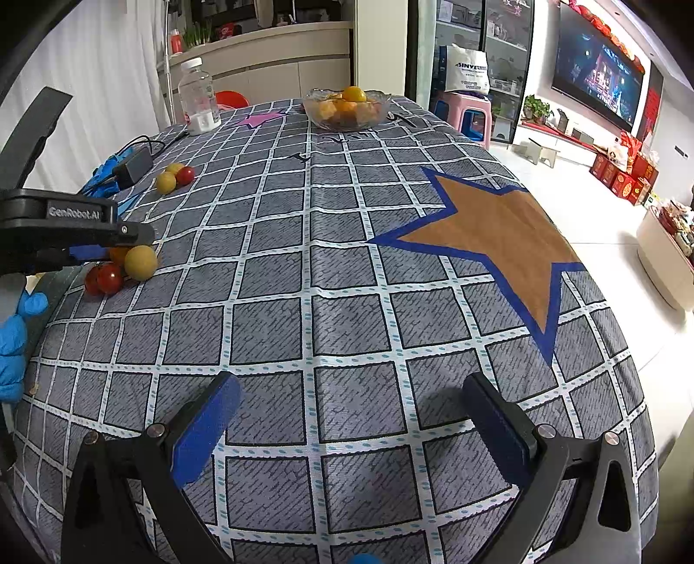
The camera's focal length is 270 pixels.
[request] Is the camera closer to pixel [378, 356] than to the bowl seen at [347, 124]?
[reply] yes
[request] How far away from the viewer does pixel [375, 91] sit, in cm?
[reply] It's about 32.2cm away.
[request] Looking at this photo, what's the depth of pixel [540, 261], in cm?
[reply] Maybe 15.1cm.
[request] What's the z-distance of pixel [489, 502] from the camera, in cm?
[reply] I'd say 7.6cm.
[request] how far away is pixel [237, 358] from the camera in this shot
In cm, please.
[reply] 12.0cm, roughly.
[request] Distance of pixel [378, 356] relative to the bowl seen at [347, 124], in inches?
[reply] roughly 12.2in
